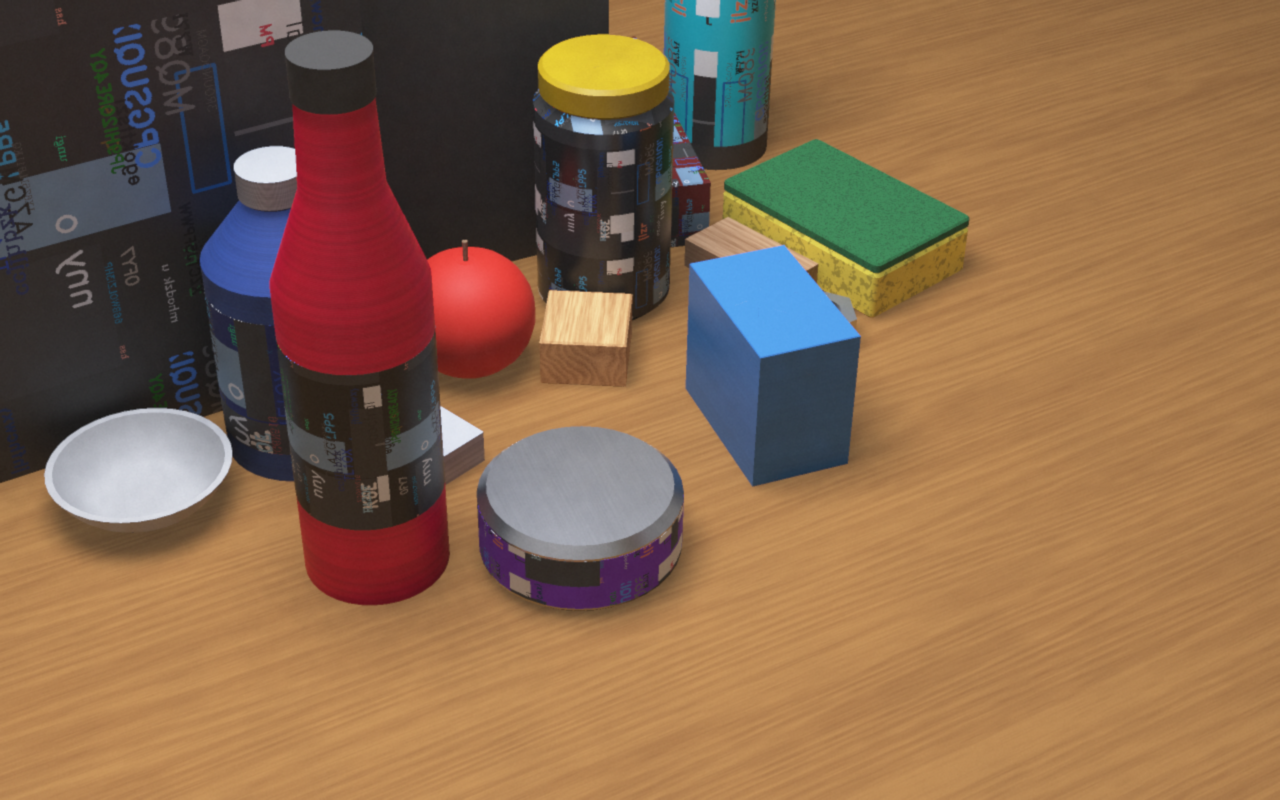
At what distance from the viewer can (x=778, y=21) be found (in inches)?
46.86

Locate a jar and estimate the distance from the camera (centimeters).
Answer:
[604,169], 85.1 centimeters

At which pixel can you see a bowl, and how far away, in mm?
[139,469], 809 mm

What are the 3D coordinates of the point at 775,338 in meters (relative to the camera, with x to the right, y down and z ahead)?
(0.057, -0.026, 0.780)

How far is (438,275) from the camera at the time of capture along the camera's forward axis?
33.18 inches

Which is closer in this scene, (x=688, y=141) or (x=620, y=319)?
(x=620, y=319)

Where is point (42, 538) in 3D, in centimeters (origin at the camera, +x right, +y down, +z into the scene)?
(-25.1, 5.8, 77.8)

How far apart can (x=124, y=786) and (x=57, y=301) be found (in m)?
0.217

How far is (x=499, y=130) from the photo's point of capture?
0.908 metres

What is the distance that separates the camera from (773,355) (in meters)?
0.771

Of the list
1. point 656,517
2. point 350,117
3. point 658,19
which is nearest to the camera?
point 350,117

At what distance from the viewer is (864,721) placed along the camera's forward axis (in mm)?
700

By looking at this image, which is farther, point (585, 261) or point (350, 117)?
point (585, 261)

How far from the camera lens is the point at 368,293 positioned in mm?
664

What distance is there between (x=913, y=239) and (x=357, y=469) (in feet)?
1.112

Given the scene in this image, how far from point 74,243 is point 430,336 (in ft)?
0.571

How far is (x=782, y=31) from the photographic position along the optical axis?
117.8 centimetres

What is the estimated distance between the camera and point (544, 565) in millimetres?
729

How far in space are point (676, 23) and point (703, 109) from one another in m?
0.050
